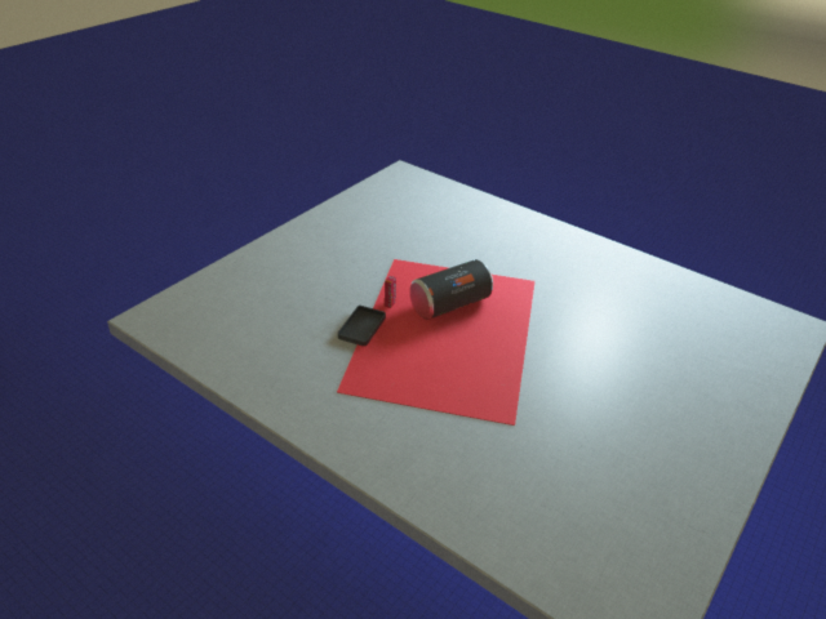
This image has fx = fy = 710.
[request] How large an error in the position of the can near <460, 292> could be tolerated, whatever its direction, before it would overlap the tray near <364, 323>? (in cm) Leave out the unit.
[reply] 4.6
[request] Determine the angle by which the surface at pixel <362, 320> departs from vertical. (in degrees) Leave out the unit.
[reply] 89
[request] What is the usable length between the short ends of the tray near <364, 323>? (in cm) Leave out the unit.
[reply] 7.5
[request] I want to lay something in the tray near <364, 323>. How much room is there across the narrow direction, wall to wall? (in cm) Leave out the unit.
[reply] 4.5
